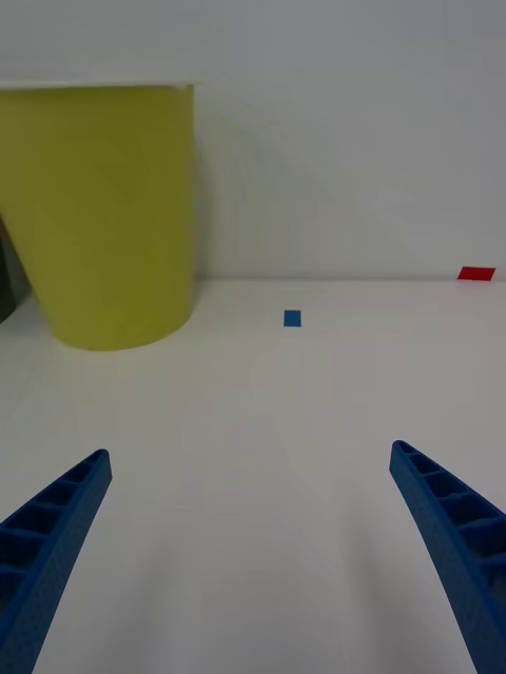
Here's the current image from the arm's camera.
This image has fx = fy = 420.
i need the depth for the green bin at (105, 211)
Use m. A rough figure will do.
I'd estimate 0.33 meters.
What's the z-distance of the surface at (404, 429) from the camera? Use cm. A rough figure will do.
That's 31 centimeters.
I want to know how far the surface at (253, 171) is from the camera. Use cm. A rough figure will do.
That's 48 centimeters.
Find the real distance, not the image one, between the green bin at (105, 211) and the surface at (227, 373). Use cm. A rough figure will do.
My estimate is 17 centimeters.
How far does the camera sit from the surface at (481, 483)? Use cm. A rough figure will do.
27 centimeters, roughly.
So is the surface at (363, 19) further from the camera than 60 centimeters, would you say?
no
